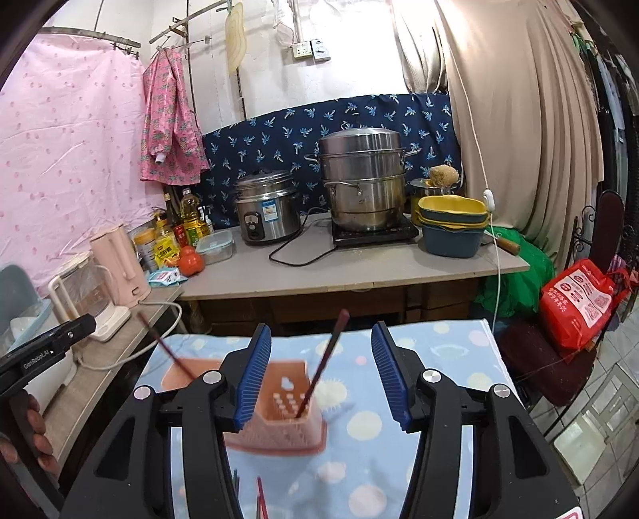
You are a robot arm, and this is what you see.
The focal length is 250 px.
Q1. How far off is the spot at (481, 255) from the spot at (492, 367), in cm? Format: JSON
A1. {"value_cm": 41.3}

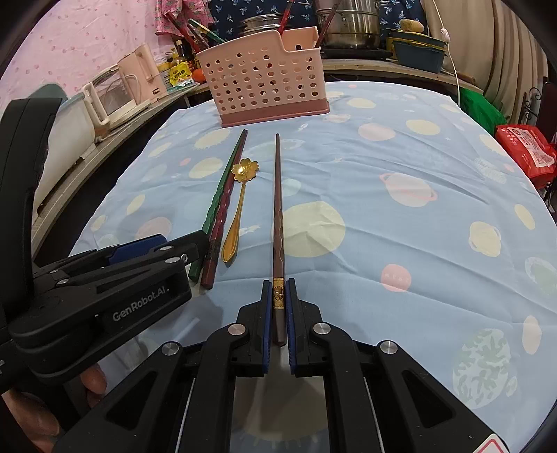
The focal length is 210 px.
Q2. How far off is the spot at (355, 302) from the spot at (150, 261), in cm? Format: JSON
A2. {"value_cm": 11.0}

